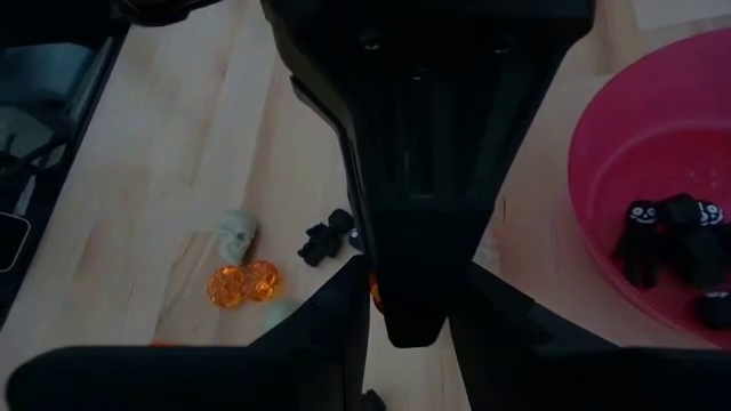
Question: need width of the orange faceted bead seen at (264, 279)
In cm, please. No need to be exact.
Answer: About 2 centimeters

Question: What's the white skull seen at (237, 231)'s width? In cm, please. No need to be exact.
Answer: About 2 centimeters

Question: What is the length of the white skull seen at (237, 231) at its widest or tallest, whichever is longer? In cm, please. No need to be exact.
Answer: About 3 centimeters

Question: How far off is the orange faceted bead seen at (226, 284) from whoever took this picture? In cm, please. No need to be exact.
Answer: About 21 centimeters

